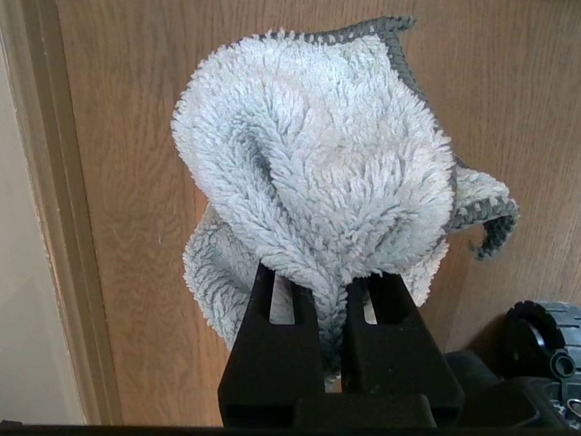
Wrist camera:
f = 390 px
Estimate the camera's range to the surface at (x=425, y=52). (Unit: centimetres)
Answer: I'd say 42.9 cm.
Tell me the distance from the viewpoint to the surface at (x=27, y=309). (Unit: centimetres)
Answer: 41.4 cm.
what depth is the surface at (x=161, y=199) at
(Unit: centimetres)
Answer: About 49.2 cm from the camera.
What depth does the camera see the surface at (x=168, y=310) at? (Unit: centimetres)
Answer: Depth: 56.0 cm.
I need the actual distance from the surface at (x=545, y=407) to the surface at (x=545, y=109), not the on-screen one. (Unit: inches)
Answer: About 12.4 in.
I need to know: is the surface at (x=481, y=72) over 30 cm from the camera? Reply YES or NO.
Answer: YES
